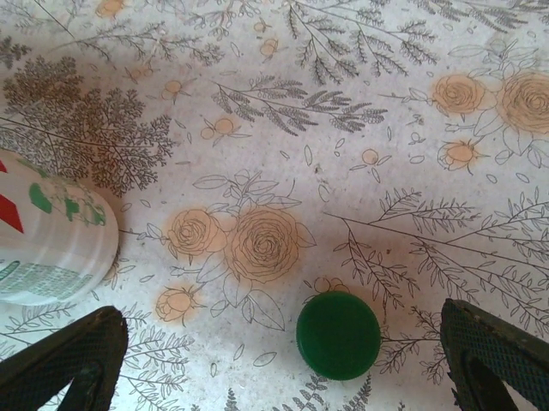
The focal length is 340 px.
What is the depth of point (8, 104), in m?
0.228
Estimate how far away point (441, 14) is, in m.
0.210
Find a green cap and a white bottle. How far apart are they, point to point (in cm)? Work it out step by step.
Green cap: pixel (338, 327), depth ≈ 15.3 cm
White bottle: pixel (57, 226), depth ≈ 14.5 cm
Difference in the image plane ≈ 13.3 cm
Depth difference = 15.3 − 14.5 = 0.8 cm
Total distance = √(difference in the image plane² + depth difference²) = √(13.3² + 0.8²) = 13.3 cm
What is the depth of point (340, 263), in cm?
17.4
